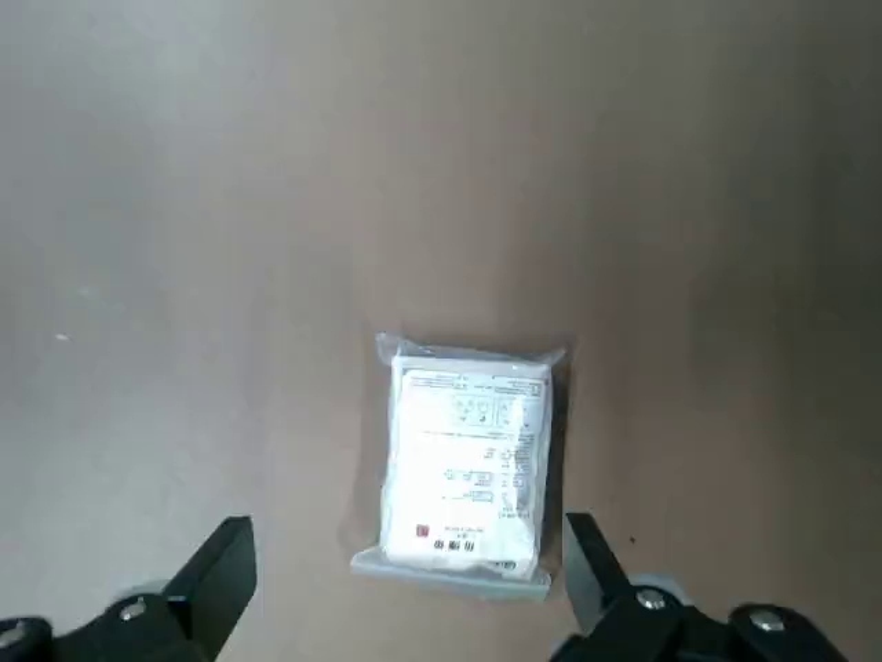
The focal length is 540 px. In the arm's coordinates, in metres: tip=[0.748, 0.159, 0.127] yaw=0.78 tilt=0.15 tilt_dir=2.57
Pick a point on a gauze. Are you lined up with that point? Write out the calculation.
Gauze: at (467, 462)
Spot straight below the gripper: (433, 453)
Offset right in the image ~ 0.017 m
Offset up in the image ~ -0.004 m
Image right, in the arm's axes = (cos(yaw), sin(yaw)) = (cos(0.78), sin(0.78)) = (0.711, 0.703)
Image up, in the arm's axes = (-sin(yaw), cos(yaw)) = (-0.703, 0.711)
Move = offset right * image right + offset up * image up = 0.017 * (0.711, 0.703) + (-0.004) * (-0.703, 0.711) = (0.015, 0.009) m
Goal = tip + move = (0.748, 0.159) + (0.015, 0.009) = (0.763, 0.168) m
Distance to move = sqrt(0.015**2 + 0.009**2) = 0.017 m
Lined up (within 0.02 m)? 0.017 < 0.02, so yes
